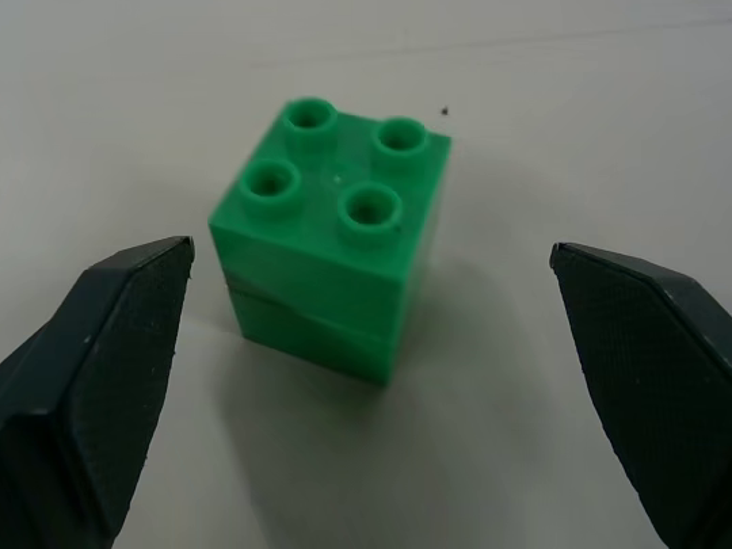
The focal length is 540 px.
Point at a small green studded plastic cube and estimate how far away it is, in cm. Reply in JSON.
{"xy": [335, 231], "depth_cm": 8.9}
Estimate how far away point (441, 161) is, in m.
0.100
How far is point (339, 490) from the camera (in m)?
0.094
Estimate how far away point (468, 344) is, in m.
0.109
